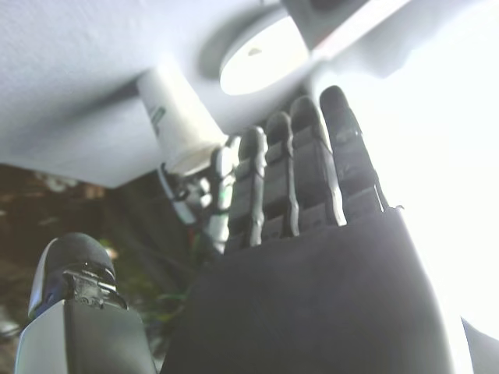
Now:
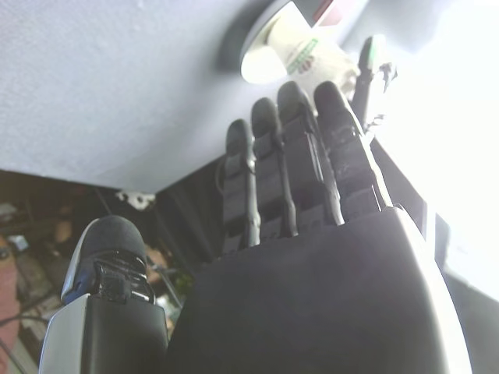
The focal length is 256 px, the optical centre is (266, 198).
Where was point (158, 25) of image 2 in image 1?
[152, 22]
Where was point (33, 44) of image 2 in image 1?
[18, 24]
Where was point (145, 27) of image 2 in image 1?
[139, 23]
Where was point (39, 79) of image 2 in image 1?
[16, 59]
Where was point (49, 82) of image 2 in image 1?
[26, 65]
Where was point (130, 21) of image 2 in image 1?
[125, 15]
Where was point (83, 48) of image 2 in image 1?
[71, 34]
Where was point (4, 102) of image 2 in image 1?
out of view
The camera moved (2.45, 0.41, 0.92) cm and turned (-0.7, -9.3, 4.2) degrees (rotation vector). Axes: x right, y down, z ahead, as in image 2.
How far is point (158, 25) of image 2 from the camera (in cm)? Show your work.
Match in image 1: (152, 22)
Lens distortion: small
Corrected for the turn = (152, 22) rotated by (0.7, 9.3, -4.2) degrees = (186, 35)
Disparity in x = 186 − 158 = 28 px
Pixels from centre = 186 − 266 = -80 px
Depth = (focal length × move right − pixels from centre × move ahead) ÷ disparity = (256 × 2.45 − (-80) × 0.92) ÷ 28 = (627.2 − (-73.6)) ÷ 28 = 700.8 ÷ 28 = 25.0 cm
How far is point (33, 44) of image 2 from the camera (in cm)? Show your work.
Match in image 1: (18, 24)
Lens distortion: too large to triangulate
Depth by eye ≈ 18.8 cm
